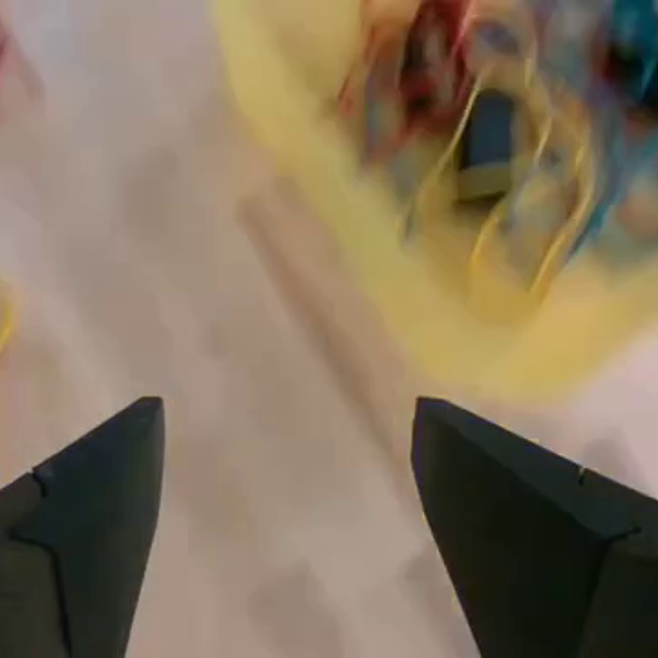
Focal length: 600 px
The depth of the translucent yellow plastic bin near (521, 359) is twenty-four centimetres.
